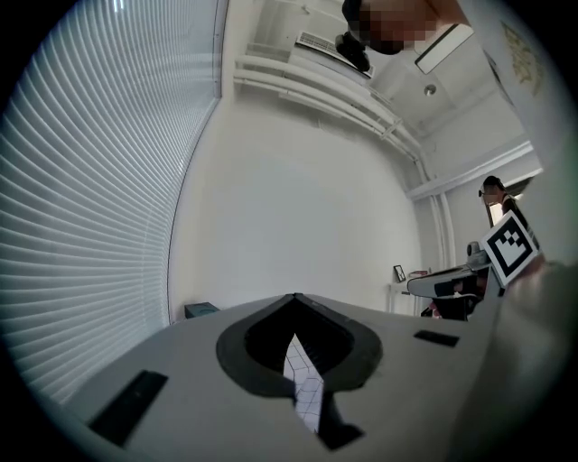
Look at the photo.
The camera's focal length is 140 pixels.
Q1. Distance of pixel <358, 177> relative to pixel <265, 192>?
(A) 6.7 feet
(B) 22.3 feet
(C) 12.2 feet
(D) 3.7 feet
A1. (D)

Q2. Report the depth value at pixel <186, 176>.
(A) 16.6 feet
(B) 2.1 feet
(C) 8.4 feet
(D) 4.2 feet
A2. (B)

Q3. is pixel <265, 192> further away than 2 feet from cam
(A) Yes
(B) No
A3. (A)

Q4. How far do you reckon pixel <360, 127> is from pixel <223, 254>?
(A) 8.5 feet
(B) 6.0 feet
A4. (A)

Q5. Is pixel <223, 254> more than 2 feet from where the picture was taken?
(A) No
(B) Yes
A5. (B)

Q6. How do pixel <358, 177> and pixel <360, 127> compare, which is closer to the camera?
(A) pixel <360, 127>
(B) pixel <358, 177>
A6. (B)

